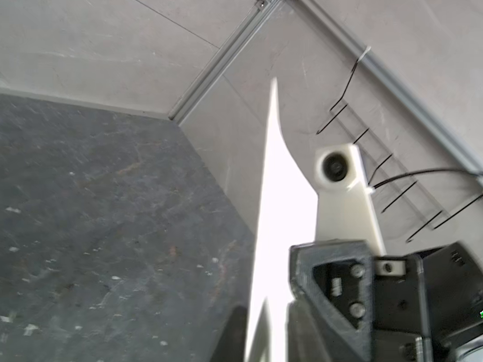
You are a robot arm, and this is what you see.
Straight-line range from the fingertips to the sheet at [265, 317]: 0.7 centimetres.
